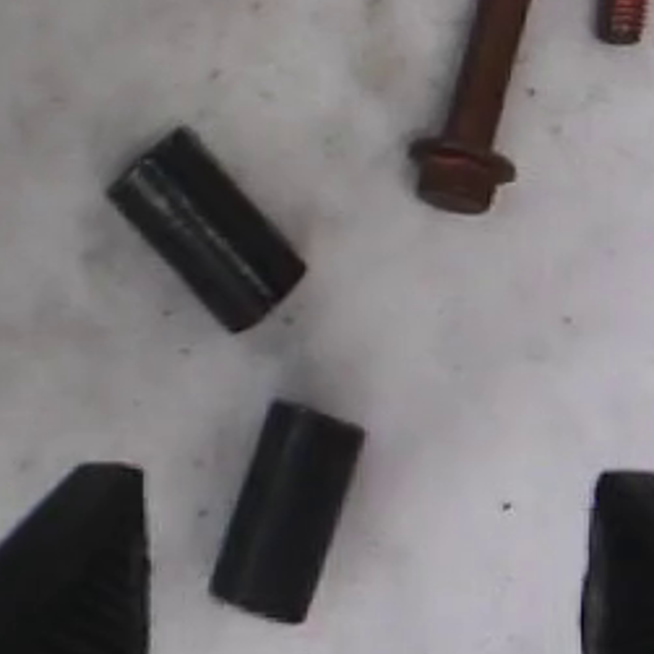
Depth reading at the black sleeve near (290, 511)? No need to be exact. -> 8 inches
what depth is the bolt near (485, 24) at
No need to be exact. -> 9 inches
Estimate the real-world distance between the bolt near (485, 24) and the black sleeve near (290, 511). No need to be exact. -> 4 inches
